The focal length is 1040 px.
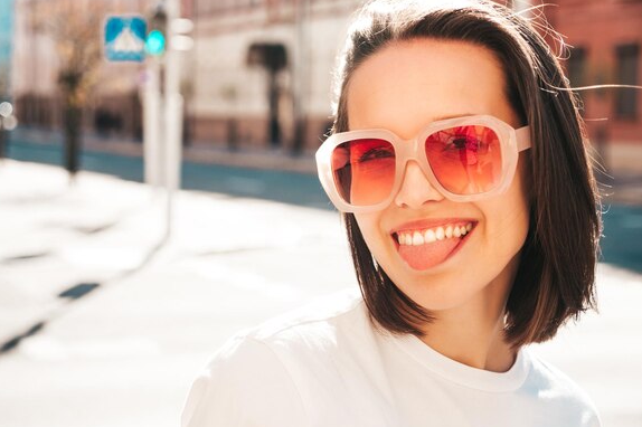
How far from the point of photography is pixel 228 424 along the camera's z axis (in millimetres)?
1450

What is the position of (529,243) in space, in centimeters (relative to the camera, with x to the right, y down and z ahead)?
(42, 6, 211)

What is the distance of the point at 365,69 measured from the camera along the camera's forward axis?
1.84m

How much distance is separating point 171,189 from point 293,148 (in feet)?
86.8

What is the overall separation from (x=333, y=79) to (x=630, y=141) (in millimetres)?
29462

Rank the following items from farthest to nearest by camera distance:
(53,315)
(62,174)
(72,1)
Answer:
(72,1)
(62,174)
(53,315)

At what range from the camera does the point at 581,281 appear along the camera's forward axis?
80.0 inches

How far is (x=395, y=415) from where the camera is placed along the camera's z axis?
63.2 inches

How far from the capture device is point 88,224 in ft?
51.6

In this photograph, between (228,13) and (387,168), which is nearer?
(387,168)

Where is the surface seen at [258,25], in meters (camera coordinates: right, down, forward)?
(-3.00, -9.11, 50.36)

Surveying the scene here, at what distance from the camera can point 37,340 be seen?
7.42 m

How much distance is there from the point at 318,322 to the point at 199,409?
0.26 meters

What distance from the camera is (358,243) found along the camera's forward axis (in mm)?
2063

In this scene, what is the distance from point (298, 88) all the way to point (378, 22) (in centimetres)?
4341

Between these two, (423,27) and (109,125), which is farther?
(109,125)

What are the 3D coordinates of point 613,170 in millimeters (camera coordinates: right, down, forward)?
(8265, -1217, 29547)

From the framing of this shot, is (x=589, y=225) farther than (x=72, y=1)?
No

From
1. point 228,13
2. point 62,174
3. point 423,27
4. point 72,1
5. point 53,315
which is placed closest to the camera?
point 423,27

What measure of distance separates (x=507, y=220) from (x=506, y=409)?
13.9 inches

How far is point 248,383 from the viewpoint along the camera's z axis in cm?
147

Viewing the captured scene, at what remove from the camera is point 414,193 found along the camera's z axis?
183cm

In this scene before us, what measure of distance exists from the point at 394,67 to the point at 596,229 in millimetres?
543
